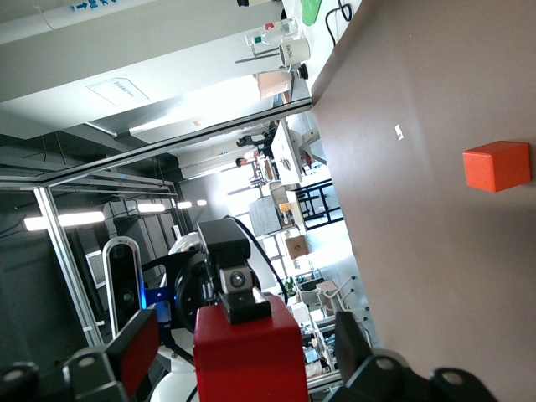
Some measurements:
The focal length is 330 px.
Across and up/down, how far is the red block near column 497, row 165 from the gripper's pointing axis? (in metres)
Move the gripper 0.282 m to the right and 0.078 m up.

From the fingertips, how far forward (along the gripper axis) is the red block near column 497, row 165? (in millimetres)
Close to 223 mm.

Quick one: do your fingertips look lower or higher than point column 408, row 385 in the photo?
In the photo, the fingertips appear higher than point column 408, row 385.

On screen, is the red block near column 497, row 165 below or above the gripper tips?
The red block near column 497, row 165 appears above the gripper tips in the photo.

